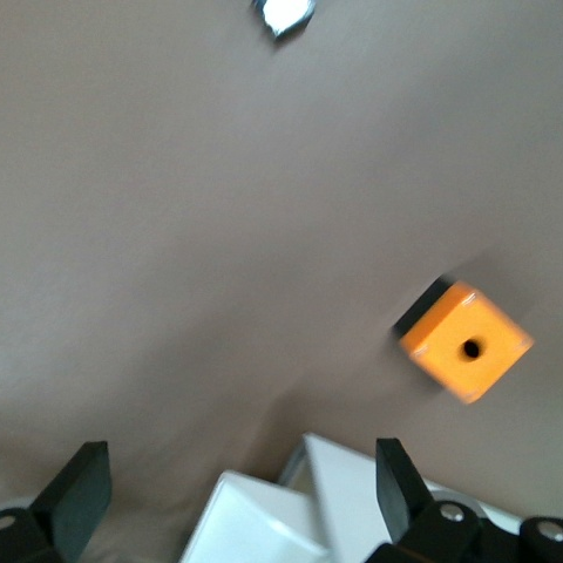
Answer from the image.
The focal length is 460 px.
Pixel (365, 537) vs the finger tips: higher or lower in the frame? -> lower
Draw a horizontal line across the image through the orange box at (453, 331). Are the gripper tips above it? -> no
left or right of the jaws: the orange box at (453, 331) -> right
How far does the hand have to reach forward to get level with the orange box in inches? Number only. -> 8.7
